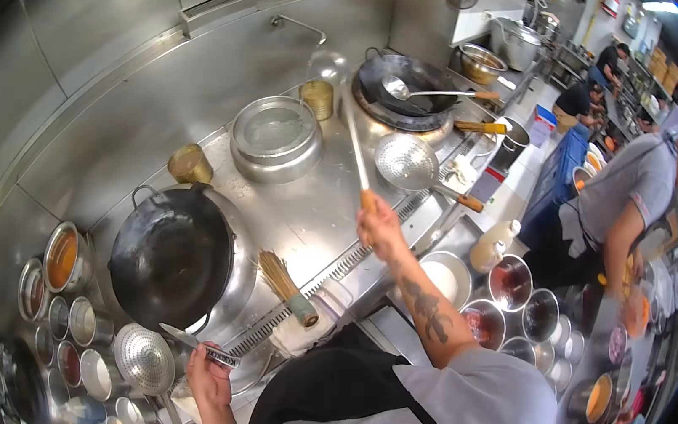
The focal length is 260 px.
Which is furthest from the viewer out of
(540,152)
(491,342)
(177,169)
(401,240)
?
(540,152)

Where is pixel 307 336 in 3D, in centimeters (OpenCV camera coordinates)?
(-8.1, 33.6, 64.4)

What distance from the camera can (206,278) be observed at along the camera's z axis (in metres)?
0.642

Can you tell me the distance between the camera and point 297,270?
812 millimetres

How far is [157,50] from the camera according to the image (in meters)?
0.639

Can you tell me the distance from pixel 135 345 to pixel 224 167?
2.576ft

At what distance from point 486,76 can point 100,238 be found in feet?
7.005

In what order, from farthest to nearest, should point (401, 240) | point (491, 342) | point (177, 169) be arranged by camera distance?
point (177, 169), point (491, 342), point (401, 240)

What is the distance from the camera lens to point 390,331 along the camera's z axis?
124.6cm

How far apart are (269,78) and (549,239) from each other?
2079 mm

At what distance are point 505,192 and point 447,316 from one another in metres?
1.886

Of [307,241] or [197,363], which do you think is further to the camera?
[307,241]

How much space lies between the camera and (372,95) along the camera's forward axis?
1.015m

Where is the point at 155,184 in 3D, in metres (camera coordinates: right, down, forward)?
(-0.716, -0.100, 0.829)

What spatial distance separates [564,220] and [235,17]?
55.97 inches

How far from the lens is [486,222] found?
5.595 feet

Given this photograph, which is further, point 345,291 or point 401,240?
point 345,291

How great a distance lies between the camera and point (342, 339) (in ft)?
4.648

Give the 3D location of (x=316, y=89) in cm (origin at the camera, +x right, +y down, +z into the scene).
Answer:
(-10.0, -56.8, 111.6)

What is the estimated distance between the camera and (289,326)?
0.654 m

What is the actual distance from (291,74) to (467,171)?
986mm

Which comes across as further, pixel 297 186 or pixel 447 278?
pixel 297 186

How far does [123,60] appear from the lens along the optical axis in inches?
21.92
